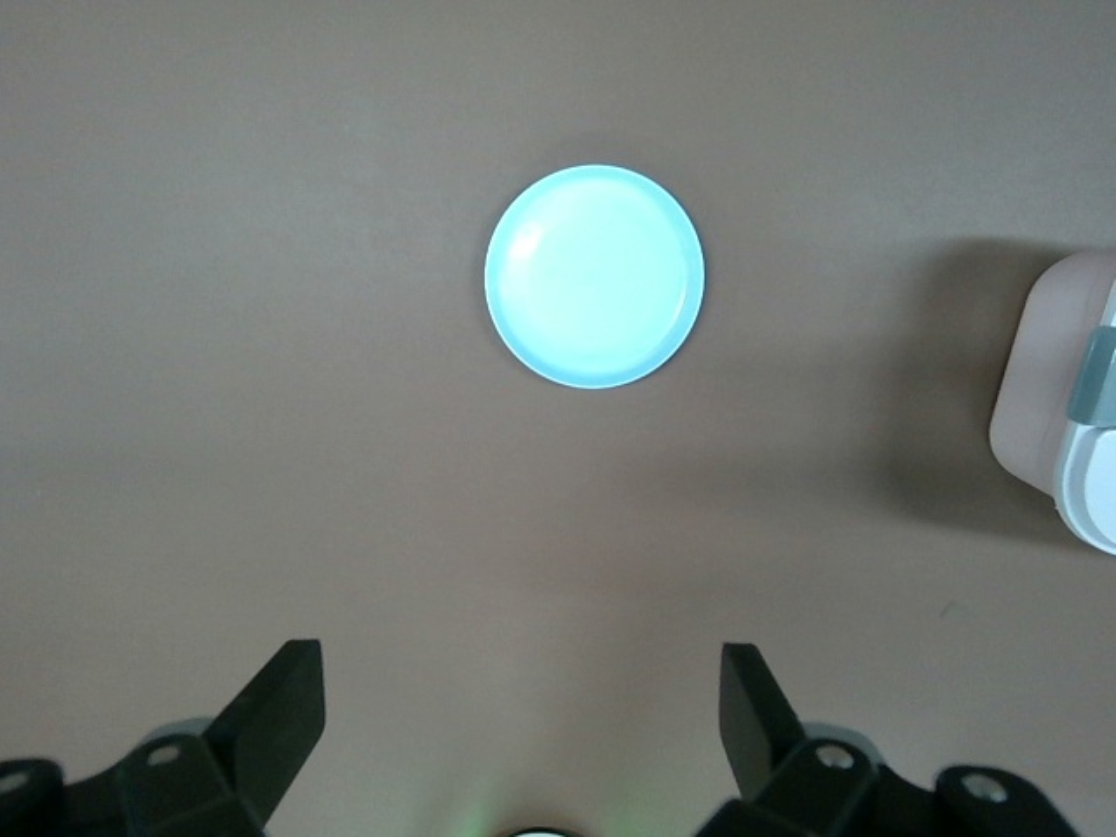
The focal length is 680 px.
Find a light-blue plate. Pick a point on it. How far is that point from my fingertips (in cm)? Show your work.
Where the fingertips would meet: at (521, 681), depth ≈ 16.4 cm
Light-blue plate: at (595, 265), depth ≈ 58.1 cm
Forward = object depth − fingertip depth = 58.1 − 16.4 = 41.7 cm
Right of the fingertips ≈ 3.8 cm
Down from the fingertips ≈ -20.0 cm
Total distance = √(forward² + right² + down²) = √(41.7² + 3.8² + (-20.0)²) = 46.4 cm
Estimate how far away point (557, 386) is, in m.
0.61
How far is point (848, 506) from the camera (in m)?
0.62
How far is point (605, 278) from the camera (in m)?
0.58
